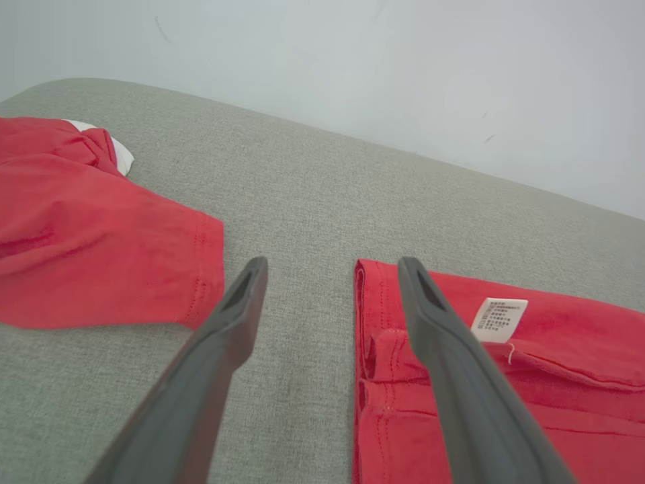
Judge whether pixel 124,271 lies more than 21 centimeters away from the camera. no
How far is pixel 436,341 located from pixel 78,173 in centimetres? Straight line: 22 centimeters.
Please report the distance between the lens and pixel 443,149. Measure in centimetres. About 60 centimeters from the camera.
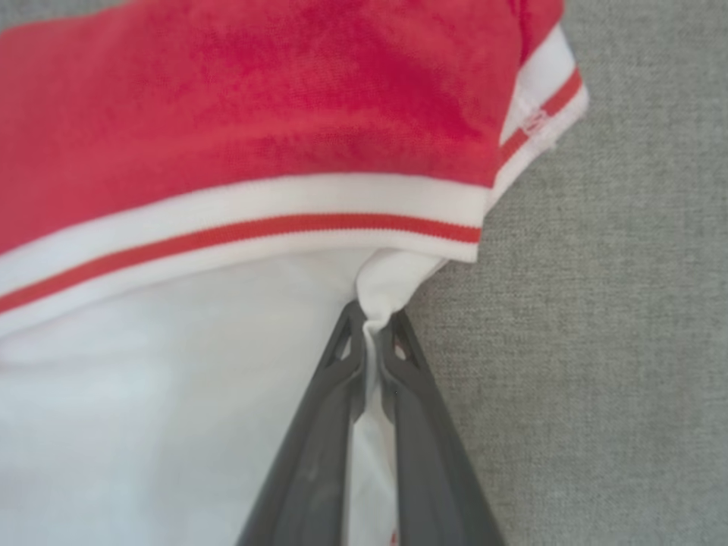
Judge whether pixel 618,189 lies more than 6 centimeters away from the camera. yes
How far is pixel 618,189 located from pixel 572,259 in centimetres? Straight line: 2 centimeters.
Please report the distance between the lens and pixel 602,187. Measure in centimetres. About 9 centimeters from the camera.
